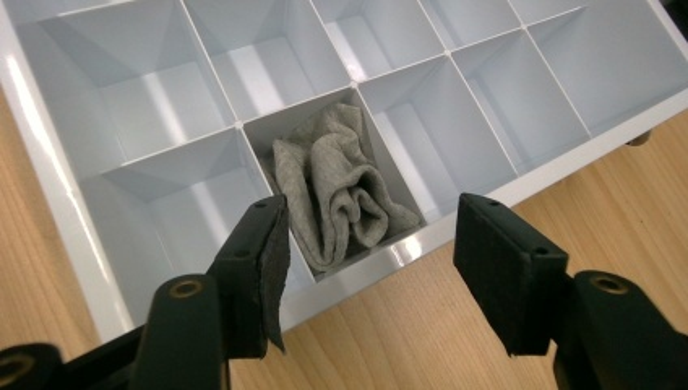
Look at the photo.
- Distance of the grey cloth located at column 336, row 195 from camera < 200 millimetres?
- yes
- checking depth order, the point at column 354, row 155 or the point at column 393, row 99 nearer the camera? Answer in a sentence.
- That would be the point at column 354, row 155.
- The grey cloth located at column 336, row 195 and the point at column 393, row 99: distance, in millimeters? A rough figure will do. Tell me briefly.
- Around 106 millimetres.
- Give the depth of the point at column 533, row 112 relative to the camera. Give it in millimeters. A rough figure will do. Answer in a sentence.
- It's roughly 224 millimetres from the lens.
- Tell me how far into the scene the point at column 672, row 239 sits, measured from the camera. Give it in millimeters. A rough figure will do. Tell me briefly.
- Roughly 266 millimetres.
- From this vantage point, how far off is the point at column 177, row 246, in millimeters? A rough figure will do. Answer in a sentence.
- I'd estimate 186 millimetres.
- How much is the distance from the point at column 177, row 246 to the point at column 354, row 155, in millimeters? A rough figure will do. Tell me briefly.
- Around 105 millimetres.
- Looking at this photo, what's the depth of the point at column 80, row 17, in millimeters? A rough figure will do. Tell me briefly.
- About 153 millimetres from the camera.
